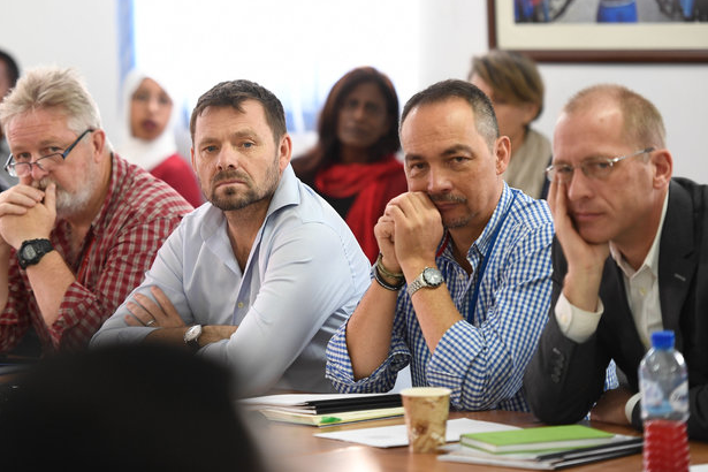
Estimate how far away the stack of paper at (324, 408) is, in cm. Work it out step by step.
Opposite edges: (248, 408), (402, 407)
Real span ≈ 29.7 cm
Apparent span = sqrt((402 - 248)^2 + (408 - 407)^2) = 154 px
Focal length ≈ 2250 px
Depth = focal length * real span / apparent span = 2250 * 29.7 / 154 = 433.9 cm
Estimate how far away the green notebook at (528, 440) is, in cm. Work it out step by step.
Opposite edges: (463, 445), (611, 433)
Real span ≈ 24.1 cm
Apparent span = sqrt((611 - 463)^2 + (445 - 433)^2) = 148 px
Depth = focal length * real span / apparent span = 2250 * 24.1 / 148 = 366.4 cm
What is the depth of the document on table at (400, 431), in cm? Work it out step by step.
Opposite edges: (317, 436), (515, 427)
Real span ≈ 35.1 cm
Apparent span = sqrt((515 - 317)^2 + (436 - 427)^2) = 198 px
Depth = focal length * real span / apparent span = 2250 * 35.1 / 198 = 398.9 cm
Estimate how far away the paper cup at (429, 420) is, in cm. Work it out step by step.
Opposite edges: (426, 387), (426, 454)
Real span ≈ 10.9 cm
Apparent span = 454 - 387 = 67 px
Depth = focal length * real span / apparent span = 2250 * 10.9 / 67 = 366.0 cm
